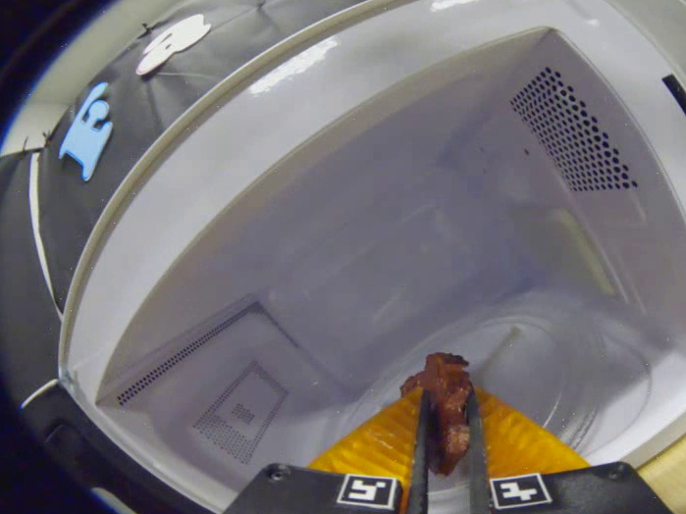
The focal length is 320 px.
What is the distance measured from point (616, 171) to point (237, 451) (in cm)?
31.0

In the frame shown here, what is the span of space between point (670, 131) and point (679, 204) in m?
0.029

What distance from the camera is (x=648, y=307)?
0.348 feet

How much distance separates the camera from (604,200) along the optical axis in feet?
0.327

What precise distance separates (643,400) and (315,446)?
0.266m

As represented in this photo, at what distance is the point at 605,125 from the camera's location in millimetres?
69

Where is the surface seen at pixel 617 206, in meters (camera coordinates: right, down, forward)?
(0.111, -0.026, 0.092)

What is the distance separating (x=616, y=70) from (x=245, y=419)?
0.342 meters

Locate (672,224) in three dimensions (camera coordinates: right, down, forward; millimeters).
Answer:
(111, -16, 63)

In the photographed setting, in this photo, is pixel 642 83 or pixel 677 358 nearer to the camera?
pixel 642 83

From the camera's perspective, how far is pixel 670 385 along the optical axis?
0.079 m

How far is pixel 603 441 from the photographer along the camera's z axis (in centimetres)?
9.1

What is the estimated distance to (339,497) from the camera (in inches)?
2.21

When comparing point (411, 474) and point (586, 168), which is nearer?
point (411, 474)

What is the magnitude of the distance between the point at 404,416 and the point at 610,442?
0.110 meters

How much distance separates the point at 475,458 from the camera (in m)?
0.071

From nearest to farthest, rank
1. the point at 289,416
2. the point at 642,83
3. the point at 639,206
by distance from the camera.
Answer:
the point at 642,83
the point at 639,206
the point at 289,416

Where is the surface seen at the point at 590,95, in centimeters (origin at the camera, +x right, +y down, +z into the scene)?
(7.4, -6.4, 6.6)

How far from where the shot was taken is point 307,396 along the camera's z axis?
32.6 centimetres

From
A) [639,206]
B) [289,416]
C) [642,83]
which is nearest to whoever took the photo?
[642,83]

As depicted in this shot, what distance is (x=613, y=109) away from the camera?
0.198ft

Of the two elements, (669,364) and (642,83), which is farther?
(669,364)

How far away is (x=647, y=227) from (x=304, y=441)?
0.316 meters
